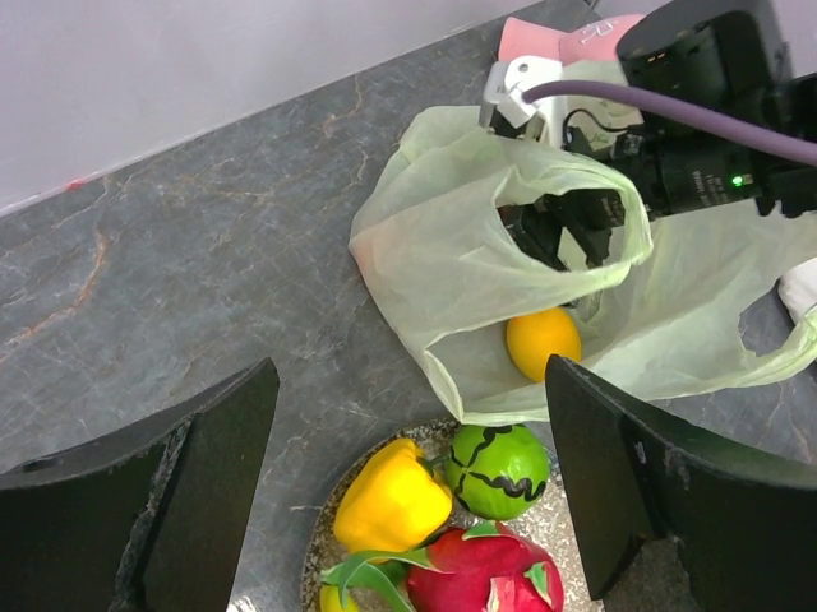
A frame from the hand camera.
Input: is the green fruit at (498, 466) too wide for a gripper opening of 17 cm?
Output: no
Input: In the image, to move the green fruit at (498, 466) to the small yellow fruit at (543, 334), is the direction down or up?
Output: up
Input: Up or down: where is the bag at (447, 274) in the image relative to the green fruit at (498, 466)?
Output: up
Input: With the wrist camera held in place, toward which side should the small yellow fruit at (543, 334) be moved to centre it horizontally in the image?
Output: left
